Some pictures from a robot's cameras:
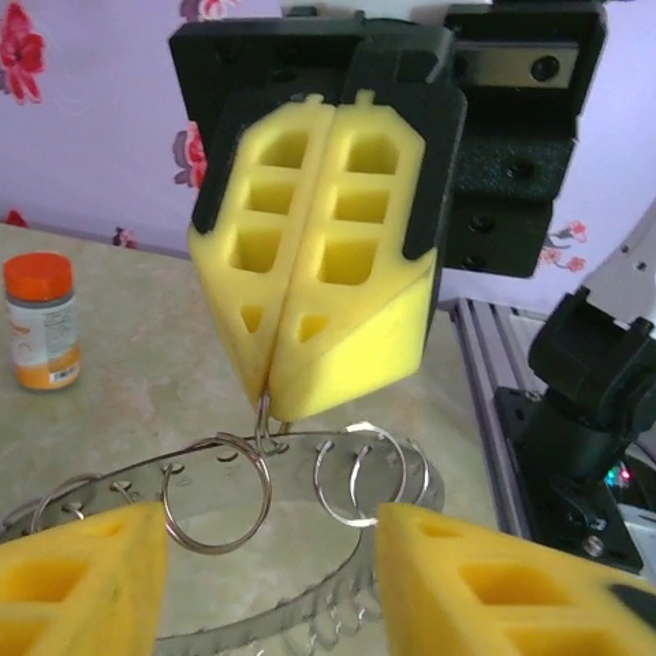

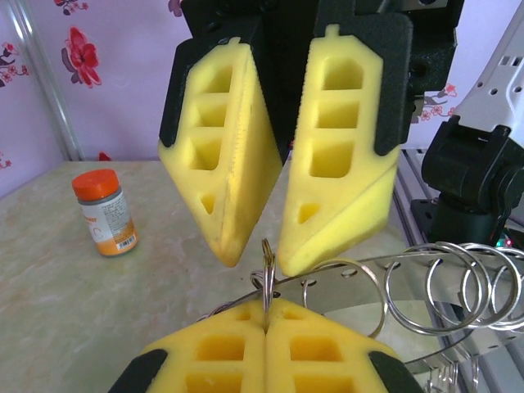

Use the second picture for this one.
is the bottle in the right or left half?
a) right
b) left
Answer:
b
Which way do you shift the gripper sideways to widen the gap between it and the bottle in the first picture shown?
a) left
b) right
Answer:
b
